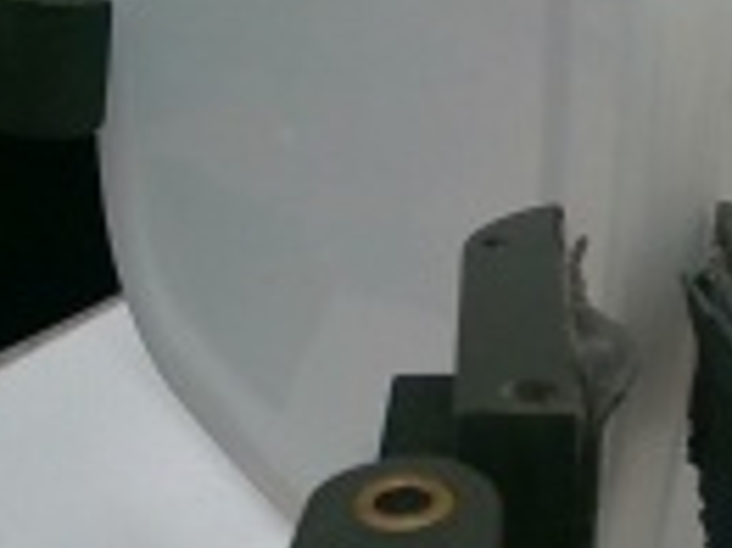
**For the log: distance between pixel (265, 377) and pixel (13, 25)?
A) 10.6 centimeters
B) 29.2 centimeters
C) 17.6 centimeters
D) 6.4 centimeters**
D

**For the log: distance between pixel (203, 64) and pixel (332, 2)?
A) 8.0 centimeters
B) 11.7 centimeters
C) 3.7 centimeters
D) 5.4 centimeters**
C

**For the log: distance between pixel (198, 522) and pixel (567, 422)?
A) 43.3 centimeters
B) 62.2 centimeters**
A

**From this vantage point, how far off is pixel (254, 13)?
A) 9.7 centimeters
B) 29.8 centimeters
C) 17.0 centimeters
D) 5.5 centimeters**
C

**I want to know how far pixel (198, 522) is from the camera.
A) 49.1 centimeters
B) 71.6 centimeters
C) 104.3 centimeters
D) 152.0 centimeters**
A

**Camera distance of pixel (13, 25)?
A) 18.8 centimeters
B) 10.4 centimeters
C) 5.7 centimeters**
A

